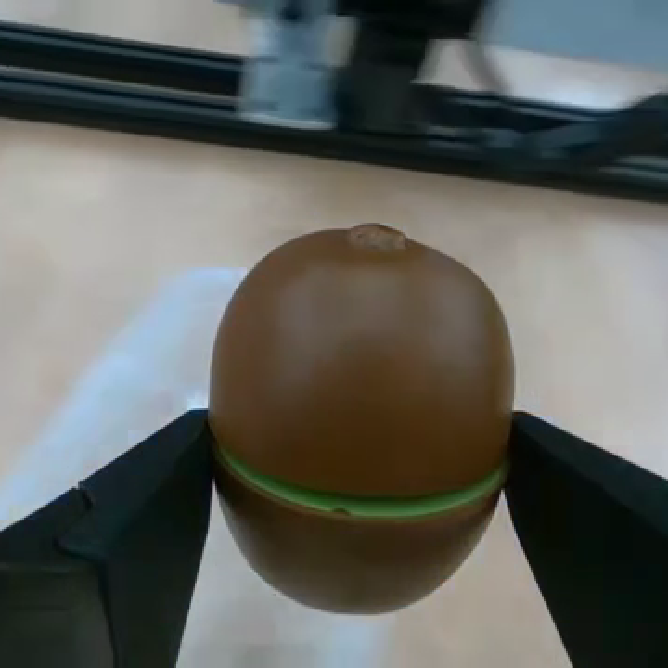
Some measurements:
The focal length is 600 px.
the brown kiwi at pixel [360, 440] width: 46 millimeters
